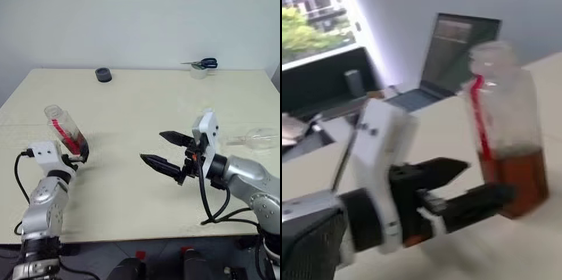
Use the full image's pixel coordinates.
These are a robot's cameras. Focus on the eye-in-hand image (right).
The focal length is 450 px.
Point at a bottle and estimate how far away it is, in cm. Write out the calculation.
Location: (505, 140)
Opposite edges: (488, 42), (527, 213)
Apparent size = sqrt((527 - 488)**2 + (213 - 42)**2) = 175 px
Actual size ~ 16.2 cm
Distance from the camera = focal length * actual size / apparent size = 450 * 16.2 / 175 = 41.7 cm
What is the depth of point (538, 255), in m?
0.376
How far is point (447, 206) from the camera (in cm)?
34.5
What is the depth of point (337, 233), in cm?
9.8
